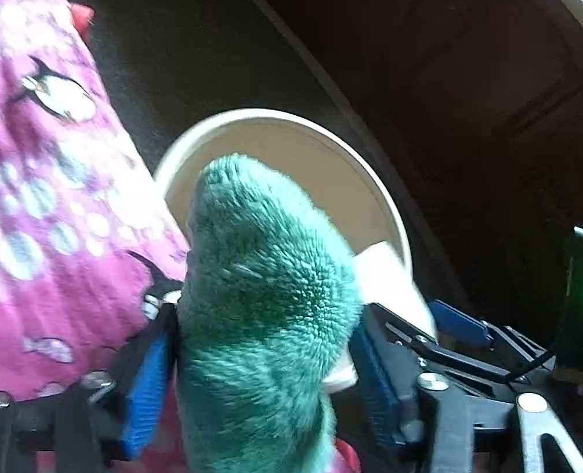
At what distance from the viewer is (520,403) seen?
0.066 metres

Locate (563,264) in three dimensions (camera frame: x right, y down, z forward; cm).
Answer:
(72.3, 7.8, 74.4)

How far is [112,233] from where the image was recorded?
5.96 inches

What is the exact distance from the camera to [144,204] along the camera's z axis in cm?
16.8

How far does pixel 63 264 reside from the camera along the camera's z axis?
0.134 meters

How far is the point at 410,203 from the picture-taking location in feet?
3.436

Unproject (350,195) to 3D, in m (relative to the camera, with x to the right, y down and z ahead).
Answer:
(0.068, -0.047, 0.405)

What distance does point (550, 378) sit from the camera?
130 mm

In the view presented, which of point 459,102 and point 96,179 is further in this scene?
point 459,102

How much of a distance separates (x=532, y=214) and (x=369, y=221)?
25.63 inches

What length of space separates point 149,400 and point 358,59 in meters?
1.077

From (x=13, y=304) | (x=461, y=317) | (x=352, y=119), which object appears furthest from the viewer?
(x=352, y=119)

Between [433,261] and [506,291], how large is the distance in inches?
9.85

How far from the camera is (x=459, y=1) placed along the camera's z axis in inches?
26.10

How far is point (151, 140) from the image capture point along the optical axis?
0.771 meters

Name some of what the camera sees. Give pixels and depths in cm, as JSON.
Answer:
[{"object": "dark speckled carpet", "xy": [199, 52], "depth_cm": 93.2}, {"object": "round white plastic bucket", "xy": [390, 208], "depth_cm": 38.2}, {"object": "shaggy teal-green plush cloth", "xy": [263, 348], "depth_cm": 9.3}]

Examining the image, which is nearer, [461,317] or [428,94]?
[461,317]

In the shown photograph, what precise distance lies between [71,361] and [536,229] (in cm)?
98.5
